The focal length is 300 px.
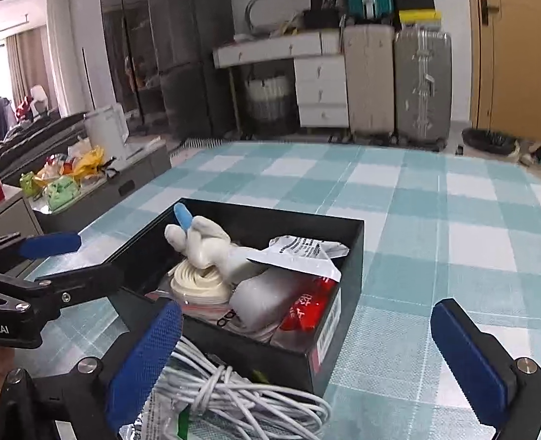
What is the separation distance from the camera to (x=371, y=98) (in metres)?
1.696

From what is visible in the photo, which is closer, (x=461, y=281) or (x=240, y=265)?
(x=240, y=265)

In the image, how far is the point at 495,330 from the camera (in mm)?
180

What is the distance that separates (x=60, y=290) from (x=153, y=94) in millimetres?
2971

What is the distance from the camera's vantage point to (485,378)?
0.192ft

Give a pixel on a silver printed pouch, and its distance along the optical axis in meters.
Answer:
(308,253), 0.184 meters

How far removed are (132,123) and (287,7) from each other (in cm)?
203.9

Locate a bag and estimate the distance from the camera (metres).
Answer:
(199, 285), 0.226 metres

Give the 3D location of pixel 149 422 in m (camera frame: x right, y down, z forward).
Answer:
(-0.080, 0.124, 0.147)

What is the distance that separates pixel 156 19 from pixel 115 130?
1.630 metres

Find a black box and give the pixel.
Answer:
(352,241)

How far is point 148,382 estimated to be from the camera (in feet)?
0.265

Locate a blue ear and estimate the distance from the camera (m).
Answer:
(183, 215), 0.244 m

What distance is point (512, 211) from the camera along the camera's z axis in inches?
11.92

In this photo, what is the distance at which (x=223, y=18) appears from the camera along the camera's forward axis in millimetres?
2097

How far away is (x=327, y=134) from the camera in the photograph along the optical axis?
2003 millimetres

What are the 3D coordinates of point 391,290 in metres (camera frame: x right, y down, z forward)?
(0.104, 0.062, 0.244)

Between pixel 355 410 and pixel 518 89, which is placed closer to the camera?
pixel 355 410

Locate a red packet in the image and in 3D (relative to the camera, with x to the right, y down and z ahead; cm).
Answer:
(308, 310), at (2.1, 5.2, 16.8)

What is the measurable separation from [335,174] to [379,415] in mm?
367

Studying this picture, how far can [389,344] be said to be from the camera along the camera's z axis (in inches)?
7.84

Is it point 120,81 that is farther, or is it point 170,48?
point 120,81
